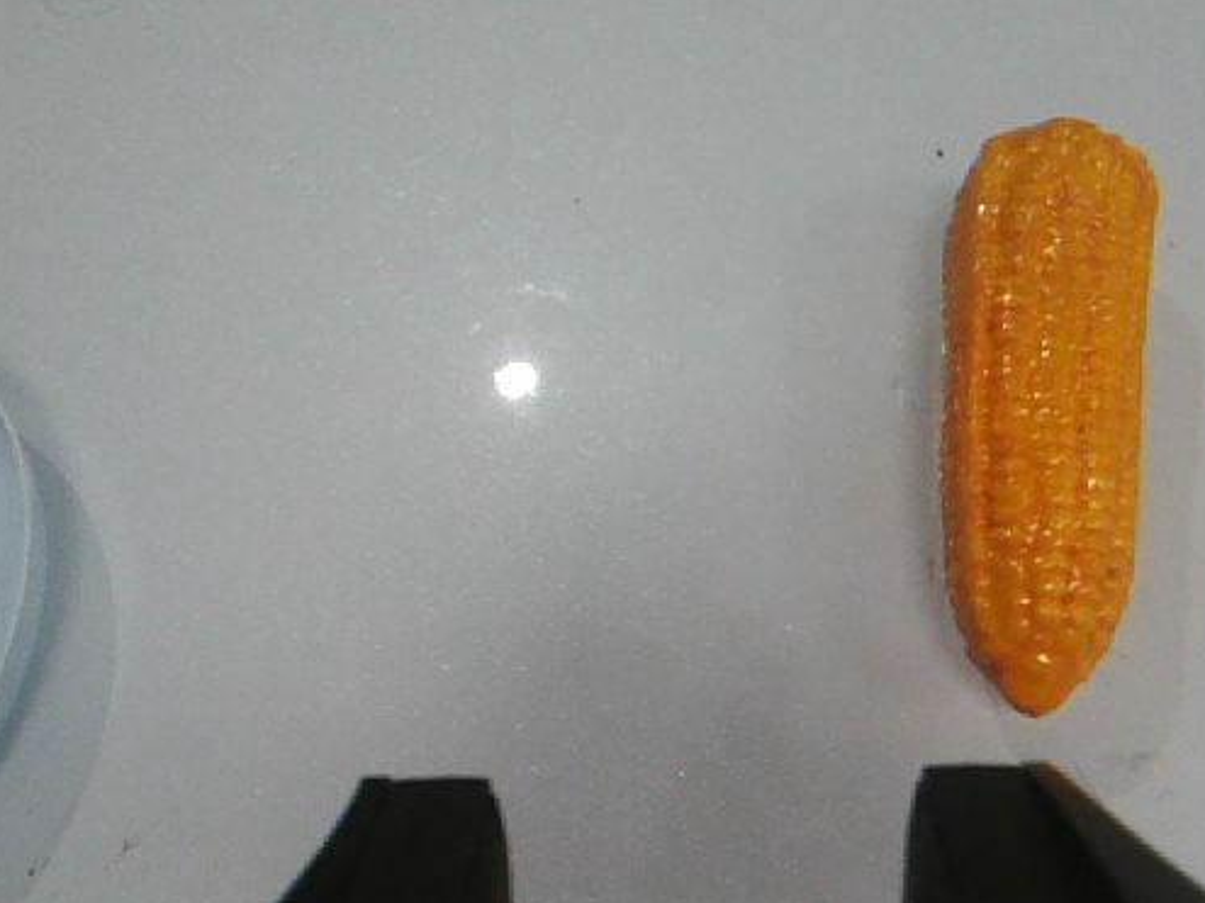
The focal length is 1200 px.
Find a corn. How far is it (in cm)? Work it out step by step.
Position in the image: (1057, 200)
Opposite edges: (1020, 708), (1058, 121)
Span in the image = √((1058 - 1020)² + (708 - 121)²) = 588 px
Actual span ≈ 13.4 cm
Distance = focal length · actual span / span in the image = 1200 · 13.4 / 588 = 27.3 cm
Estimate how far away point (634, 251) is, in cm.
33.0
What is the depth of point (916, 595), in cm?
28.3
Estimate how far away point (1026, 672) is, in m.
0.249
